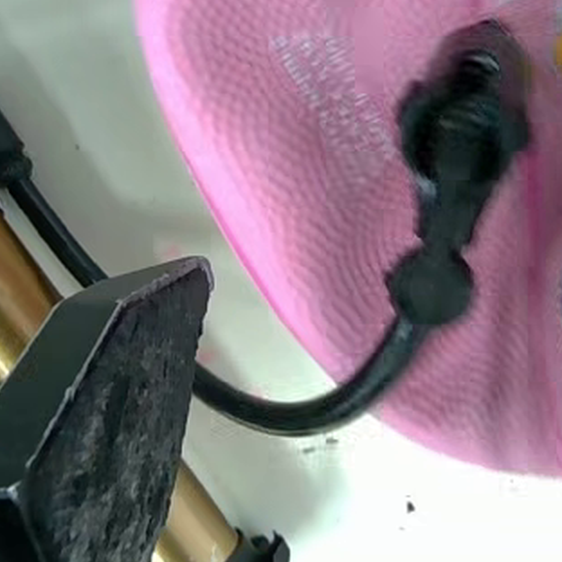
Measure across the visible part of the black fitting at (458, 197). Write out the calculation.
True size ≈ 4.4 cm
Opposite edges: (449, 321), (472, 26)
Size in pixels = √((472 - 449)² + (321 - 26)²) = 296 px
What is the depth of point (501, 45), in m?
0.105
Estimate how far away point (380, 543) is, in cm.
24.4
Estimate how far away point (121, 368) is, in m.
0.073
